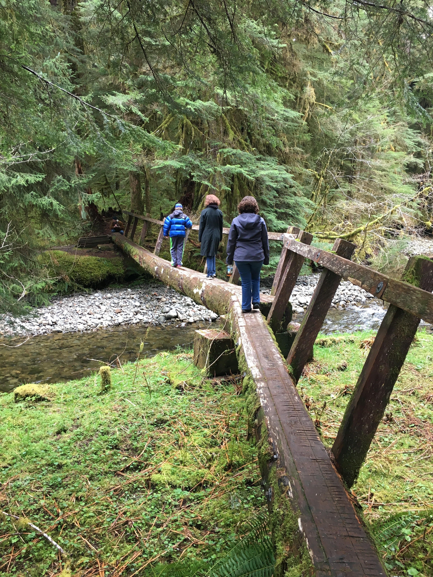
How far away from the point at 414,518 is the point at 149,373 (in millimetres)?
3988

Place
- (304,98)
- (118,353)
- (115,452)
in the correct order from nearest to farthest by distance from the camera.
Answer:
1. (115,452)
2. (118,353)
3. (304,98)

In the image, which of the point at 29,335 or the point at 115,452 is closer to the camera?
the point at 115,452

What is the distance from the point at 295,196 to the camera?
13.2 metres

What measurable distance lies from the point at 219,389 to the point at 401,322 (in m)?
3.15

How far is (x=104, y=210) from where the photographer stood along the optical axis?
61.1 feet

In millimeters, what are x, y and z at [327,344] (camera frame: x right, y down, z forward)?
(2170, 1094, 6906)

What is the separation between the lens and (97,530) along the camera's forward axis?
2.48 m

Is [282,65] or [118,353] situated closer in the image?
[118,353]

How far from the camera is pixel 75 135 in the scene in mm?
4449

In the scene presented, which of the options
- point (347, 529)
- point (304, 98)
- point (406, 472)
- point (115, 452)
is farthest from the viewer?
point (304, 98)

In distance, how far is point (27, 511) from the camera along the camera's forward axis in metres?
2.71

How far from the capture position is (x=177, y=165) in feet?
34.4

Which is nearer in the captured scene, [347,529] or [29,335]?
[347,529]

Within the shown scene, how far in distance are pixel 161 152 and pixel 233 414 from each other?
158 inches

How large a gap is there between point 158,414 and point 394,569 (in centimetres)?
269

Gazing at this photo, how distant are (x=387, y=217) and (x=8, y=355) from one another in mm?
13654

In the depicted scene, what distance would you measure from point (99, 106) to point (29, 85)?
10346 millimetres

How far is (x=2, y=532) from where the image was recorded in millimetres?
2529

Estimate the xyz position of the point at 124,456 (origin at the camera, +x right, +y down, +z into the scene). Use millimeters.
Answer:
(-877, 1593, 3350)

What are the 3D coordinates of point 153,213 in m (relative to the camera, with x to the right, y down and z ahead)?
(-3.25, -3.87, 18.09)

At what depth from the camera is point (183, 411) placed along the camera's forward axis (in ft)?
13.4

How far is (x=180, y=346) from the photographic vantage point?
28.5 ft
